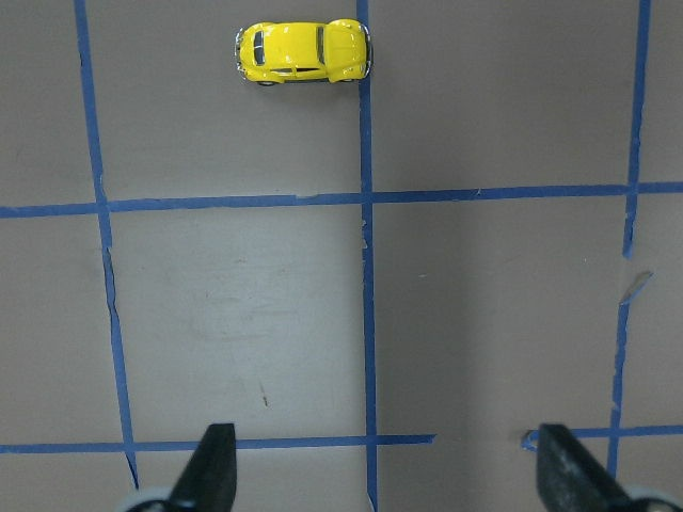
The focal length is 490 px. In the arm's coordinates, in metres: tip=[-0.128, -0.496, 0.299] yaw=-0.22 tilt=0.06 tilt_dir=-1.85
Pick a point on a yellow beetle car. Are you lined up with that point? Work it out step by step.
Yellow beetle car: at (300, 50)
Spot straight below the gripper: (358, 265)
Gap right in the image ~ -0.048 m
Gap up in the image ~ 0.184 m
Image right, in the arm's axes = (cos(yaw), sin(yaw)) = (cos(-0.22), sin(-0.22)) = (0.976, -0.218)
Image up, in the arm's axes = (-sin(yaw), cos(yaw)) = (0.218, 0.976)
Move = gap right * image right + gap up * image up = -0.048 * (0.976, -0.218) + 0.184 * (0.218, 0.976) = (-0.007, 0.190) m
Target = tip + move = (-0.128, -0.496) + (-0.007, 0.190) = (-0.135, -0.306) m
Distance to move = sqrt((-0.007)**2 + 0.190**2) = 0.190 m
Lined up (within 0.02 m)? 0.190 >= 0.02, so no
